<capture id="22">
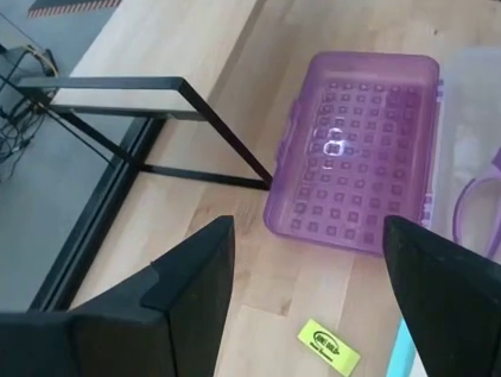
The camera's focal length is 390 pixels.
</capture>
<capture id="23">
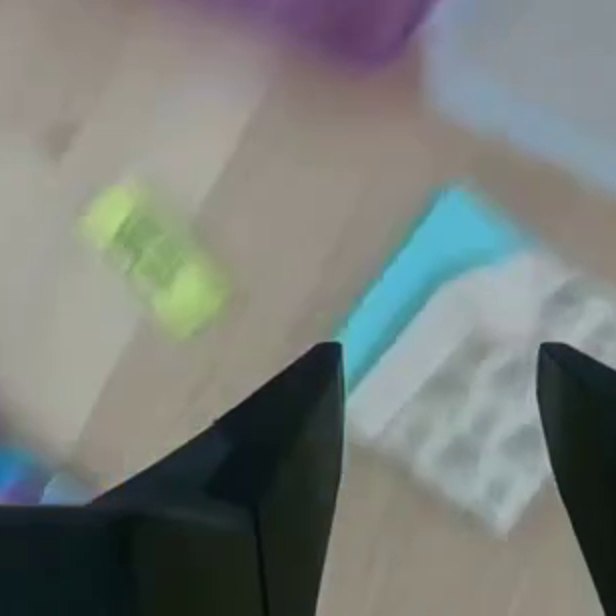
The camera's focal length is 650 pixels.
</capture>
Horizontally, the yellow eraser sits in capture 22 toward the right.
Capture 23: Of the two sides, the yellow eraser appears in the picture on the left.
